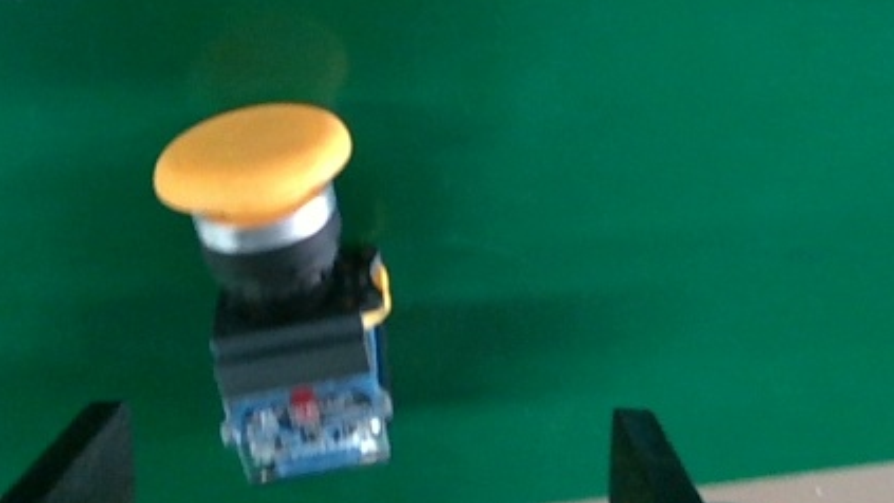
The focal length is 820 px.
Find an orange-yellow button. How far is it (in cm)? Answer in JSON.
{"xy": [250, 165], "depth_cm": 16.0}
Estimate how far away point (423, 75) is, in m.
0.18
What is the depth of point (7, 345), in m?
0.19
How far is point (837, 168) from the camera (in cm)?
19.7
